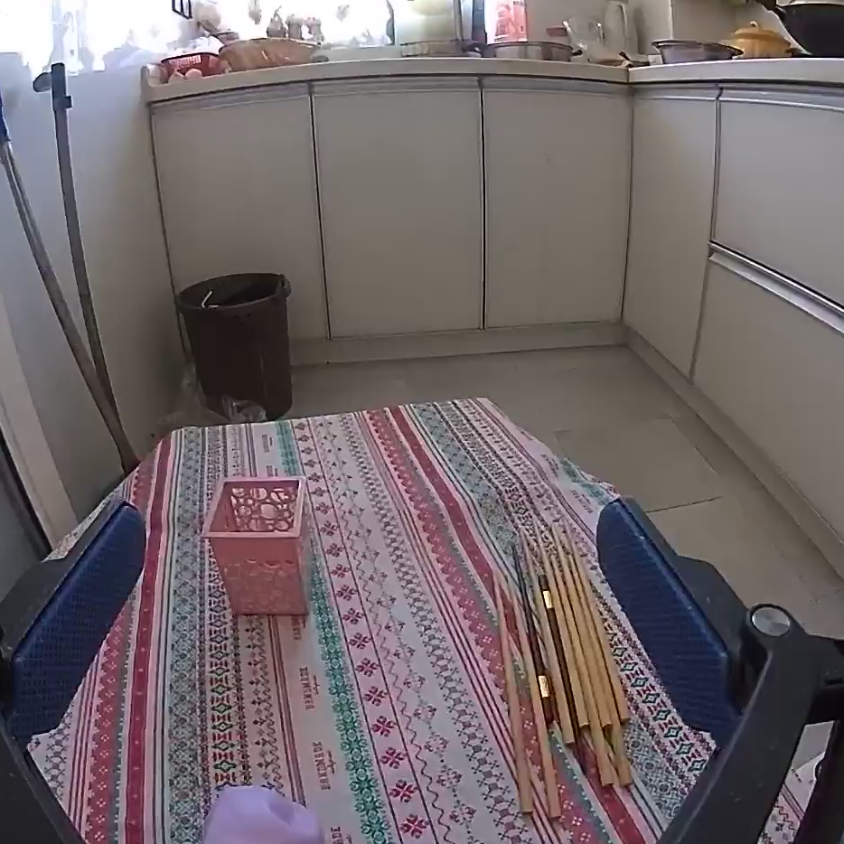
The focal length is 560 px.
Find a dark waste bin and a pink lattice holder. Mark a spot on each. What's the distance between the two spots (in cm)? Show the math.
Dark waste bin: at (236, 317), depth ≈ 110.8 cm
Pink lattice holder: at (261, 570), depth ≈ 41.4 cm
Gap across the image ≈ 30.8 cm
Depth gap = 110.8 − 41.4 = 69.4 cm
Total distance = √(gap across the image² + depth gap²) = √(30.8² + 69.4²) = 75.9 cm
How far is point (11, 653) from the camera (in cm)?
6.3
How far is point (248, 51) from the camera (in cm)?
123.3
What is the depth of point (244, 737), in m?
0.32
